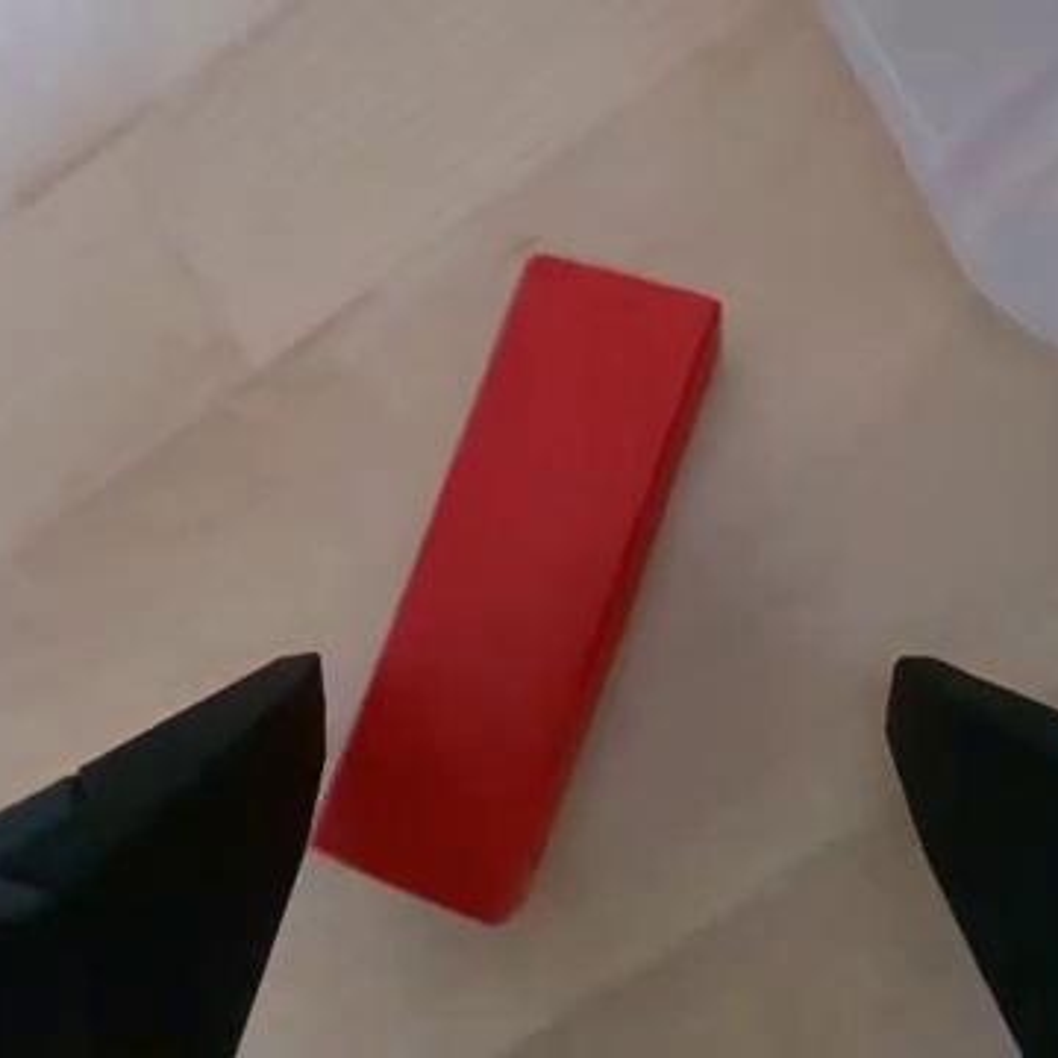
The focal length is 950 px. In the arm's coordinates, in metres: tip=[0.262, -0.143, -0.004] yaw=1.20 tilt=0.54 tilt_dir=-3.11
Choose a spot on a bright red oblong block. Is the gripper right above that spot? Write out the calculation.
Bright red oblong block: pixel (527, 583)
Spot straight below the gripper: (628, 678)
Offset right in the picture ≈ -0.010 m
Offset up in the picture ≈ 0.011 m
Picture right, in the arm's axes = (cos(yaw), sin(yaw)) = (cos(1.20), sin(1.20)) = (0.362, 0.932)
Picture up, in the arm's axes = (-sin(yaw), cos(yaw)) = (-0.932, 0.362)
Move = offset right × picture right + offset up × picture up = -0.010 × (0.362, 0.932) + 0.011 × (-0.932, 0.362) = (-0.014, -0.005) m
Target = tip + move = (0.262, -0.143) + (-0.014, -0.005) = (0.248, -0.148) m
Distance to move = √((-0.014)² + (-0.005)²) = 0.015 m
Lined up (within 0.02 m)? 0.015 < 0.02, so yes
